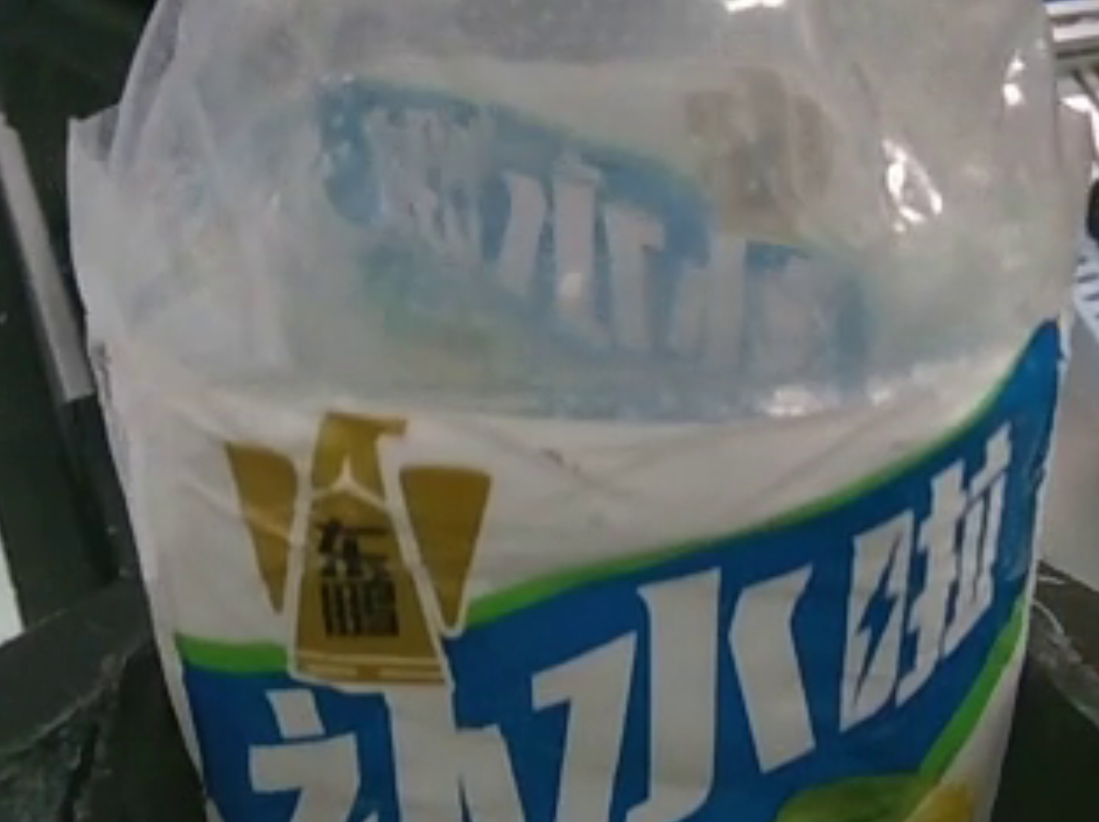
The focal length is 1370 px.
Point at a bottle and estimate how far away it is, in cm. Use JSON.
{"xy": [610, 540], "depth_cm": 7.7}
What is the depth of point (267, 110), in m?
0.080
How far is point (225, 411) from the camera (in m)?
0.078
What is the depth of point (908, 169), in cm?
8.0
